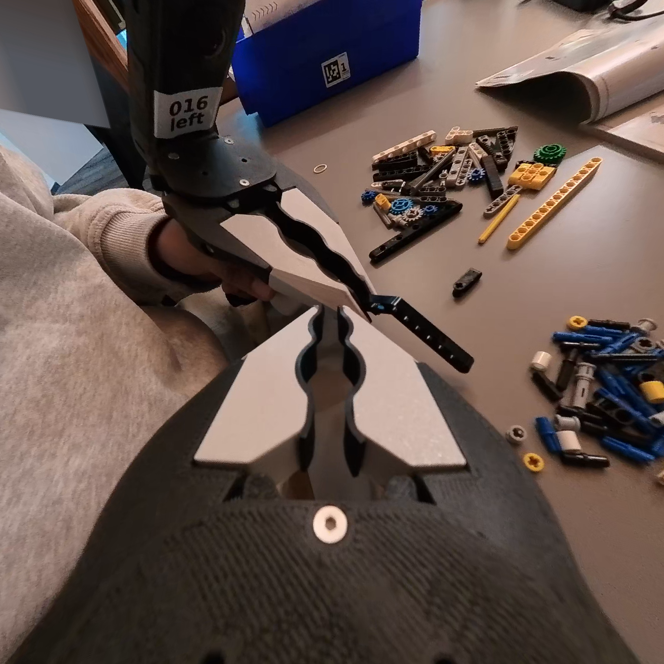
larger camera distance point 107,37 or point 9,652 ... point 107,37
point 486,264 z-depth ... 0.20 metres
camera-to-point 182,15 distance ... 0.11 metres
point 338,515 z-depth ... 0.05 metres
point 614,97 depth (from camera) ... 0.22 metres
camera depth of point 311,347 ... 0.10 metres
